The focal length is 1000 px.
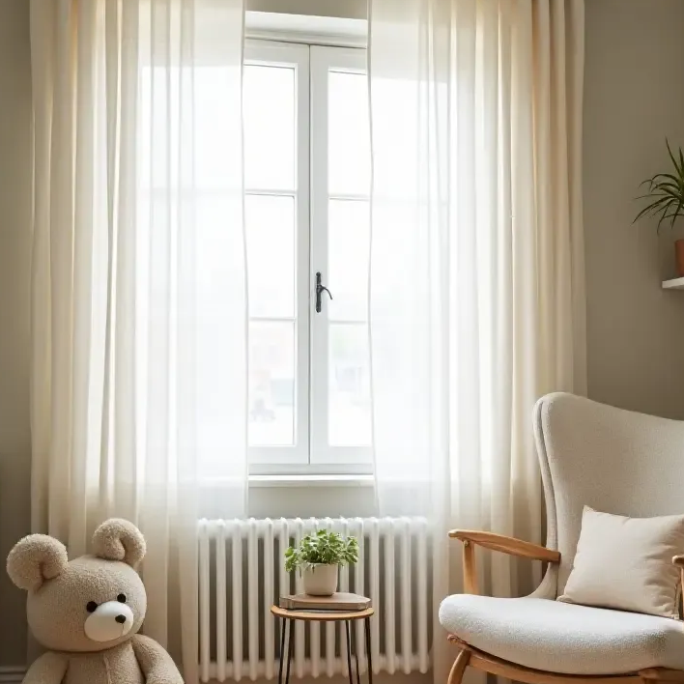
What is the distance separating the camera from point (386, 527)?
3.18m

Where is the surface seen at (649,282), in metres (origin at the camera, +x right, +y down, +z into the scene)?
(1.07, -0.21, 3.47)

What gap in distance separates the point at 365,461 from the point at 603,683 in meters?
1.17

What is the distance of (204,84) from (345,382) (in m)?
1.06

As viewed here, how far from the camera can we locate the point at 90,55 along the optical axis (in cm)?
309

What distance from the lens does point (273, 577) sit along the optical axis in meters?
3.16

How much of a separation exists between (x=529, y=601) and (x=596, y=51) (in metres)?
1.89

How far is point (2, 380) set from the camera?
3086mm

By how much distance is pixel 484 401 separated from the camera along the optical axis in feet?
10.7

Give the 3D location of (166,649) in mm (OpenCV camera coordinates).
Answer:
(-533, 935, 3028)

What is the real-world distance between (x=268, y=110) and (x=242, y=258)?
0.59 m

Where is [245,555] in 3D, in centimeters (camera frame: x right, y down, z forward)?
(-31, 69, 322)

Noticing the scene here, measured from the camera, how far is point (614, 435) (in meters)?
3.12

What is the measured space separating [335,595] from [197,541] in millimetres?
459

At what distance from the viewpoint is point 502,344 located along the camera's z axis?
3.23m

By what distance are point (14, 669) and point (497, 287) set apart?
192 centimetres

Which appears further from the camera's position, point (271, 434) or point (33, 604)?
point (271, 434)

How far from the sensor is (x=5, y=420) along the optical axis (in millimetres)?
3080

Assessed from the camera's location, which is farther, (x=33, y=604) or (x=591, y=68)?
(x=591, y=68)

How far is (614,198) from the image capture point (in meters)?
3.46
